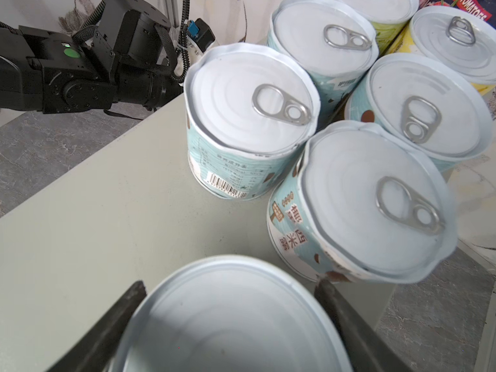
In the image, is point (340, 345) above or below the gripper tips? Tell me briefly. In the image, point (340, 345) is below the gripper tips.
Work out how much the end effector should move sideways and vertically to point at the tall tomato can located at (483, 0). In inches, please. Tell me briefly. Just 7.6 in right and 4.8 in up.
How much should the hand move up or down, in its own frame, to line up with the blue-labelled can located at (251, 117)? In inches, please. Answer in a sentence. It's 2.3 in up.
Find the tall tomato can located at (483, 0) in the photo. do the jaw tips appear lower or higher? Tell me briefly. In the photo, the jaw tips appear lower than the tall tomato can located at (483, 0).
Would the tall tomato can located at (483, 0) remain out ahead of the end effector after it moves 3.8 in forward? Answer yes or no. Yes.
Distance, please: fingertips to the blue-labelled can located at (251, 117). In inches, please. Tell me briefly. roughly 3.1 in
